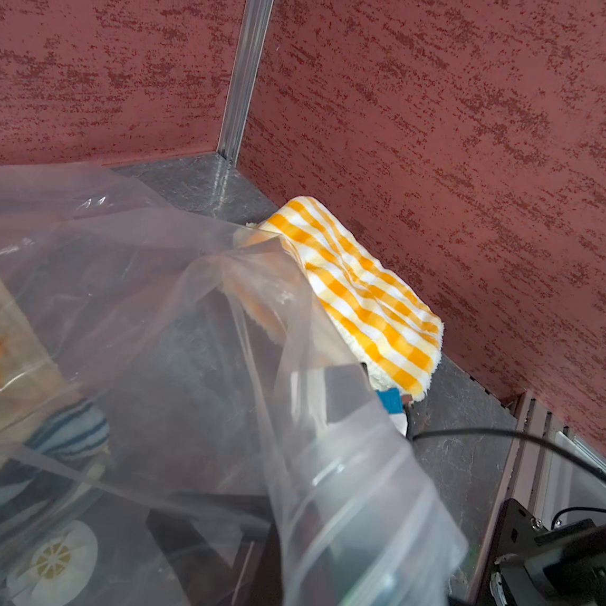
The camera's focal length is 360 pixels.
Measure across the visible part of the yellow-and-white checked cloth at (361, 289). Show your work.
Real size ≈ 27.3 cm
Edges: (295, 198), (429, 384)
Apparent size = √((429 - 295)² + (384 - 198)²) = 229 px
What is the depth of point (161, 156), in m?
0.676
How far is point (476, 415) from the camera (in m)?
0.519
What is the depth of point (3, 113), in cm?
45.0
